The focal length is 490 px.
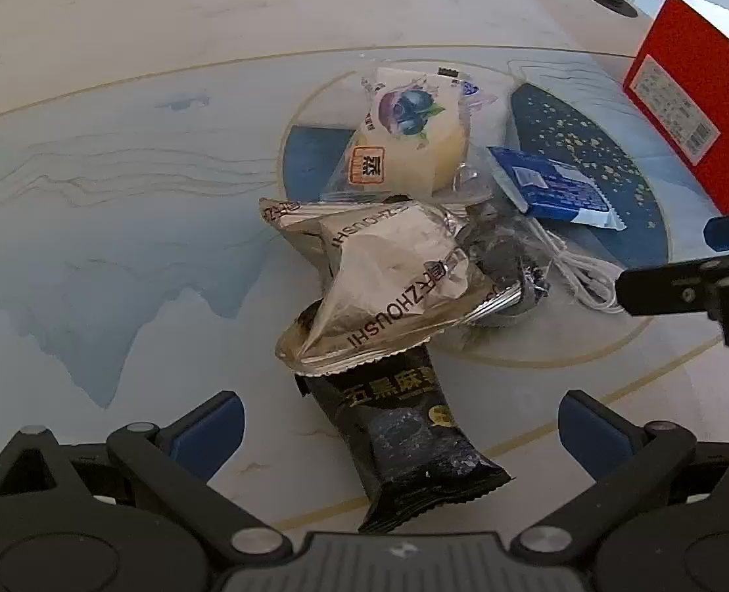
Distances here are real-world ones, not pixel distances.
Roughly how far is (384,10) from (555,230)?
0.260 m

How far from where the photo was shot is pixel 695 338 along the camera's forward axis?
23.3cm

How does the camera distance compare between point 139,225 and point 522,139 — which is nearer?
point 139,225

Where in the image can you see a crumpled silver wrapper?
(394,280)

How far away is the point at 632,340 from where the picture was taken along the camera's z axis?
227 millimetres

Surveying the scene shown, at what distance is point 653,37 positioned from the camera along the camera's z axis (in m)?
0.315

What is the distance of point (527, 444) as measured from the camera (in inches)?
7.58

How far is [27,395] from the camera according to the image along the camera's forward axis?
0.173 m

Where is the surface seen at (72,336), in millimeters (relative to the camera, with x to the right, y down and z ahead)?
(-130, 19, 191)

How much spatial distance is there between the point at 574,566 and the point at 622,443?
4.6 centimetres

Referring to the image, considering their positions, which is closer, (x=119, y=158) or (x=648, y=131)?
(x=119, y=158)

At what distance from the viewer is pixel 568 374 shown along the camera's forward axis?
0.696 ft

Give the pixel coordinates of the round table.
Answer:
(79,37)

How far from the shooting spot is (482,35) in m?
0.377

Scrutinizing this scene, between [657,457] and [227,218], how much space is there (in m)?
0.213

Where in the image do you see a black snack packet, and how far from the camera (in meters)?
(407, 438), 0.156 meters

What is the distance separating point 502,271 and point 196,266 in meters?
0.137

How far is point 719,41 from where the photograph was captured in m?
0.256

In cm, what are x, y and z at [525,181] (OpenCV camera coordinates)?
(8.0, -5.7, 23.2)

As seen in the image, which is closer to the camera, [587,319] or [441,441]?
[441,441]
